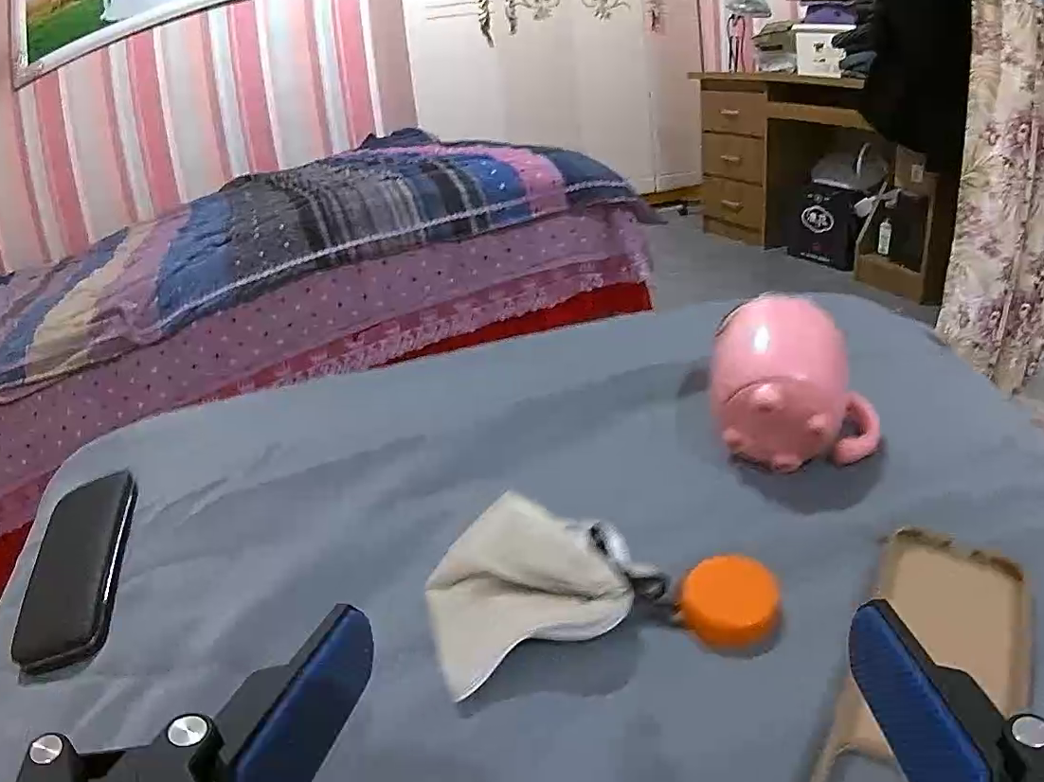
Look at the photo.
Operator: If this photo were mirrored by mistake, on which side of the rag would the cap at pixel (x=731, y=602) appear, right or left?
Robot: Left
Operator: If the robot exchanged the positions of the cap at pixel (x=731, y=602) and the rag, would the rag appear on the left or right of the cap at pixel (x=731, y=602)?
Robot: Right
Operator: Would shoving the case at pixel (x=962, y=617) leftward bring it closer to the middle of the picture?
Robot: Yes
